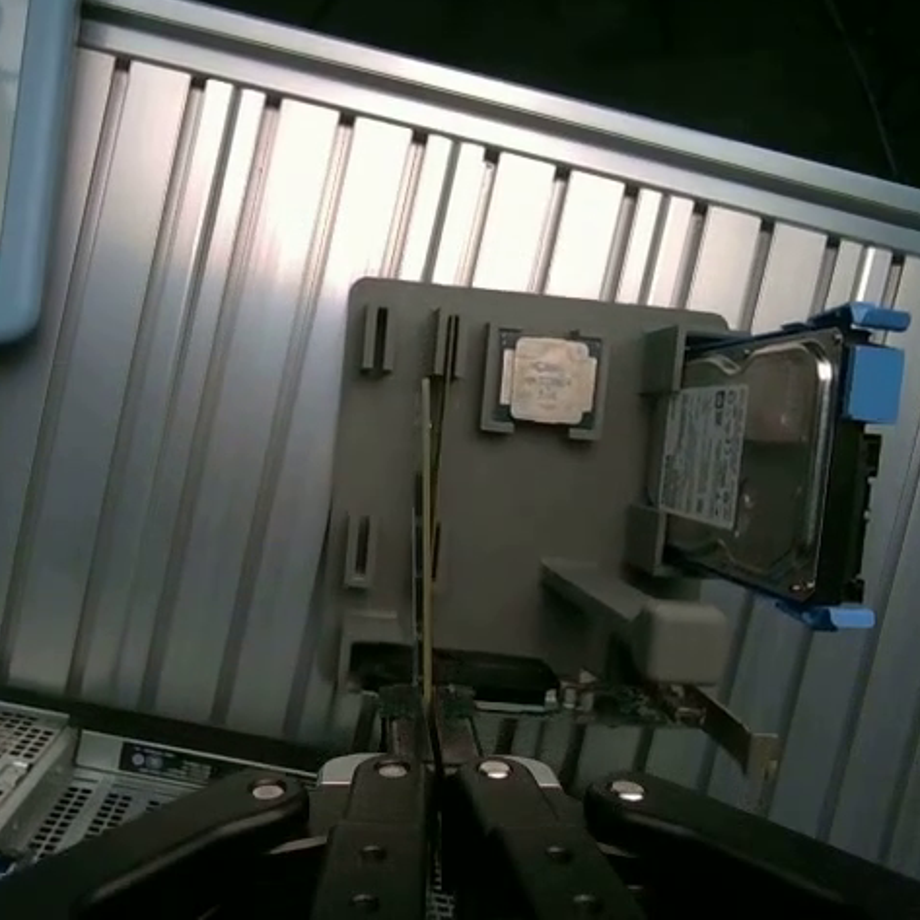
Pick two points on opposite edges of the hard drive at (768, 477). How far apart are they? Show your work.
Physical span ≈ 10.4 cm
Edge pixels: (749, 586), (795, 329)
Span in pixels = √((795 - 749)² + (586 - 329)²) = 261 px
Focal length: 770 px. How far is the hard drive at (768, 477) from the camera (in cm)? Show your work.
Depth = focal length × physical span / span in pixels = 770 × 10.4 / 261 = 30.7 cm
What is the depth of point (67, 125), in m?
0.388
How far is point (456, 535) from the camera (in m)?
0.408
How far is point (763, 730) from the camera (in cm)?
43.6
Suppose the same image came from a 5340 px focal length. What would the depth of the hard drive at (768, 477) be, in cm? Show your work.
Depth = focal length × physical span / span in pixels = 5340 × 10.4 / 261 = 212.8 cm
